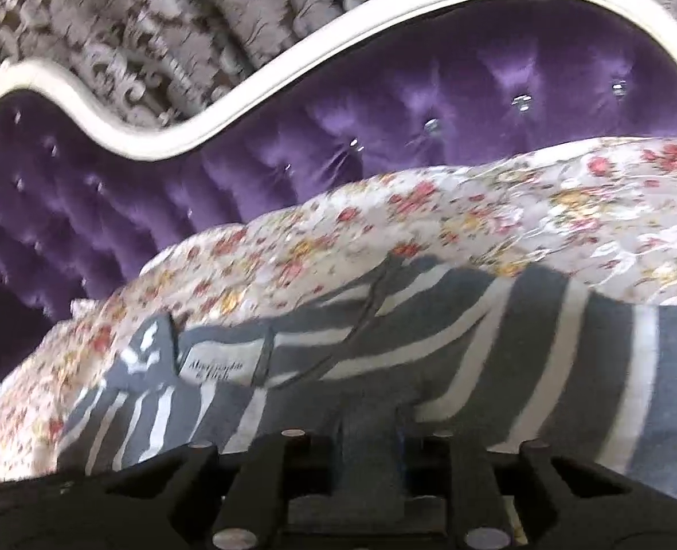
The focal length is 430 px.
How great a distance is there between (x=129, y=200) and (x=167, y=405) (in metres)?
0.46

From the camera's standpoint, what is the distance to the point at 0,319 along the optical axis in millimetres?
614

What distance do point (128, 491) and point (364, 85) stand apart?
1.359 ft

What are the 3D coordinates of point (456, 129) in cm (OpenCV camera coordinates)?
(11.1, -14.3, 38.8)

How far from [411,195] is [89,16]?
54.4 centimetres

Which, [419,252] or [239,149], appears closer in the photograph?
[419,252]

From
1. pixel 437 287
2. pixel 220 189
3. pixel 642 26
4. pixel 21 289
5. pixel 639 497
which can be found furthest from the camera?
pixel 21 289

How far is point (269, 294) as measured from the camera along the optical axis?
35.8 centimetres

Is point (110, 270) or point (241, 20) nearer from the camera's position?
point (241, 20)

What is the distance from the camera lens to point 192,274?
1.612 ft

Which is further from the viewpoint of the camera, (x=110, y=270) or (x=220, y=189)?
(x=110, y=270)

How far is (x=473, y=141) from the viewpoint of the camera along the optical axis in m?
0.39

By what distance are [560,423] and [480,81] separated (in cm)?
32.4

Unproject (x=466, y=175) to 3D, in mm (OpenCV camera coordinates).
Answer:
(118, -95, 381)

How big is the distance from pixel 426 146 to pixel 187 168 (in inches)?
13.18

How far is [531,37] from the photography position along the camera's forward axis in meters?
0.32

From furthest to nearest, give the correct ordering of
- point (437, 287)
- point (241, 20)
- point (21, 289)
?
point (21, 289) → point (241, 20) → point (437, 287)

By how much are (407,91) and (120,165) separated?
0.46 m

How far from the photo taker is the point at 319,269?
0.35m

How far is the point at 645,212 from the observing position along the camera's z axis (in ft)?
0.75

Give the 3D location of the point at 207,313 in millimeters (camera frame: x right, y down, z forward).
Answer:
(-120, 34, 378)

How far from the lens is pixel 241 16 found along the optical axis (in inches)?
17.08

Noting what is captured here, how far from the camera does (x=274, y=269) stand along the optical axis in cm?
38.4
